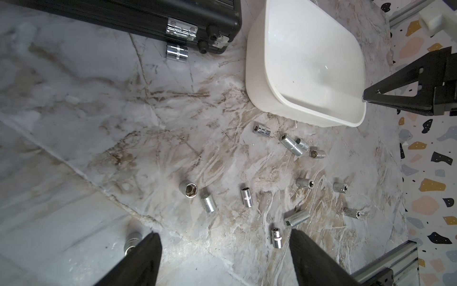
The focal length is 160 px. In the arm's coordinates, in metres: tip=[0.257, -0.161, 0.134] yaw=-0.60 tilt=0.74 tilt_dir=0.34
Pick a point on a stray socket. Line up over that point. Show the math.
Stray socket: at (176, 52)
Going straight down, the gripper lands at: (180, 201)
Gap right in the picture ≈ -0.013 m
Gap up in the picture ≈ 0.174 m
Picture right, in the arm's axes = (cos(yaw), sin(yaw)) = (cos(-0.60), sin(-0.60)) = (0.825, -0.565)
Picture up, in the arm's axes = (-sin(yaw), cos(yaw)) = (0.565, 0.825)
Move = gap right × picture right + gap up × picture up = -0.013 × (0.825, -0.565) + 0.174 × (0.565, 0.825) = (0.088, 0.151) m
New position = tip + move = (0.257, -0.161) + (0.088, 0.151) = (0.345, -0.010) m
Length of the move = √(0.088² + 0.151²) = 0.175 m
Lined up already (within 0.02 m)? 0.175 ≥ 0.02, so no
